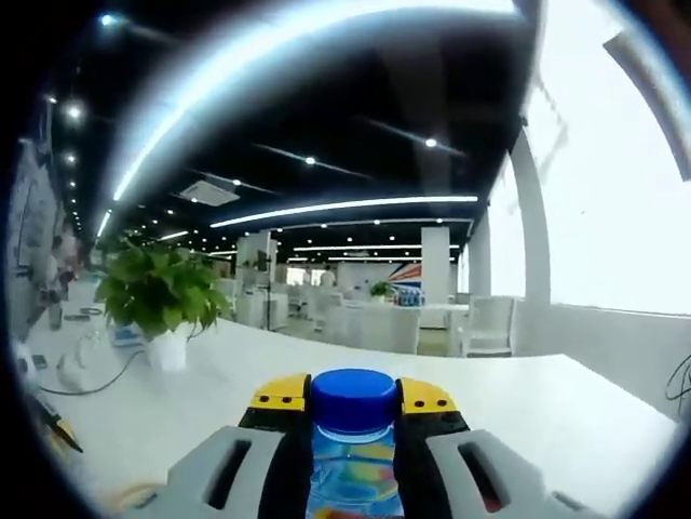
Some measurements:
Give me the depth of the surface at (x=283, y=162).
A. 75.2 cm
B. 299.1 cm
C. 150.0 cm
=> B
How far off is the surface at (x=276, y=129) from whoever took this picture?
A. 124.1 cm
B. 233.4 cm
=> B
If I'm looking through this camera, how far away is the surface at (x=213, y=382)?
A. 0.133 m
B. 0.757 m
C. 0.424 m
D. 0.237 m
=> C
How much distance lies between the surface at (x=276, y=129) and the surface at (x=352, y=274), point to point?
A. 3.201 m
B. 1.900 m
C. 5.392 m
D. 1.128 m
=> A
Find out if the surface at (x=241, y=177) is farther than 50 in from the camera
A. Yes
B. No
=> A
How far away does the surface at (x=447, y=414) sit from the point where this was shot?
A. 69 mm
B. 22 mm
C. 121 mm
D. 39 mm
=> A
